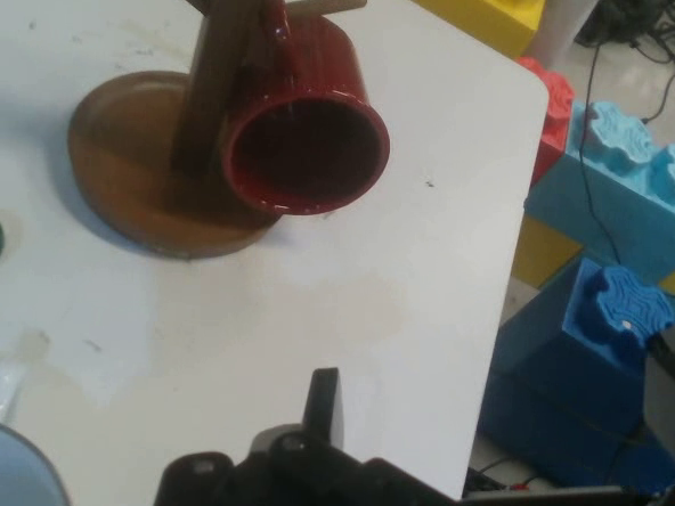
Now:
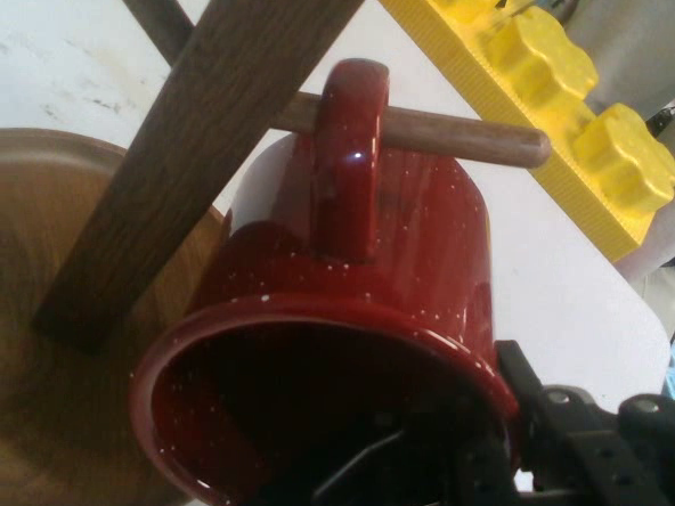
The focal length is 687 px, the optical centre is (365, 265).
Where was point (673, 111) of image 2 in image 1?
out of view
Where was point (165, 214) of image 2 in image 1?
[221, 82]
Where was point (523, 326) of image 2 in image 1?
[437, 106]
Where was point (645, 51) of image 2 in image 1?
out of view
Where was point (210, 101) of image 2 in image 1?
[227, 24]
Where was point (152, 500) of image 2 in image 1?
[259, 226]
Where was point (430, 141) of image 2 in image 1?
[318, 9]
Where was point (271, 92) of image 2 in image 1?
[249, 11]
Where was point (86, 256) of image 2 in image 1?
[191, 117]
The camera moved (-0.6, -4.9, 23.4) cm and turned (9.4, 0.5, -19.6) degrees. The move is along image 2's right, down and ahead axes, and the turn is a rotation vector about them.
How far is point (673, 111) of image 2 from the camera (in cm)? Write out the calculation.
In image 1: out of view, so can't triangulate
Depth ≈ 101.0 cm
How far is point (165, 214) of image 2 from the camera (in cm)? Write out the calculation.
In image 1: (221, 82)
Lens distortion: small
With the camera's turn undone = (221, 82) rotated by (-9.4, -0.5, 19.6) degrees = (269, 159)
Parallax in x = 269 - 165 = 104 px
Pixels from centre = 269 - 365 = -96 px
Depth = (focal length * move right - pixels from centre * move ahead) / parallax = (687 * (-0.6) - (-96) * 23.4) / 104 = (-412.2 - (-2246.4)) / 104 = 1834.2 / 104 = 17.6 cm
